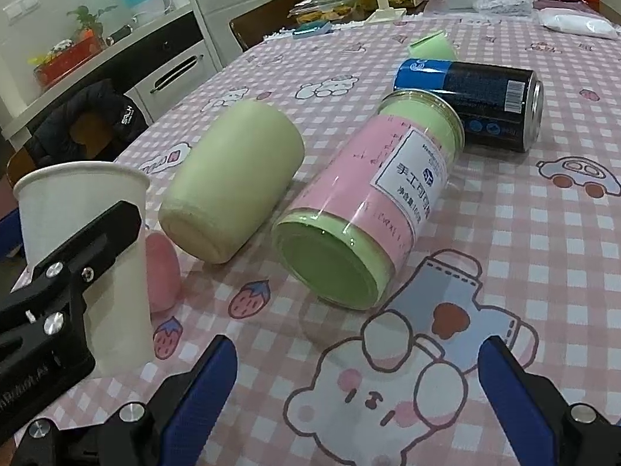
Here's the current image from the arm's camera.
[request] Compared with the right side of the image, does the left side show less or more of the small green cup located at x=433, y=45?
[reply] Less.
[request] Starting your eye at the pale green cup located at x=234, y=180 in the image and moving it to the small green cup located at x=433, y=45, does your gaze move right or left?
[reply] Right.
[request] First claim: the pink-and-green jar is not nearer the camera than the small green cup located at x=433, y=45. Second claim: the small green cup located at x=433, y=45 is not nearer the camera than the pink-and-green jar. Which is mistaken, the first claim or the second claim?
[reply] The first claim.
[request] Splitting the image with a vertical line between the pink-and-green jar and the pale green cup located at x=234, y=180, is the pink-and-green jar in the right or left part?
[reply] Right.
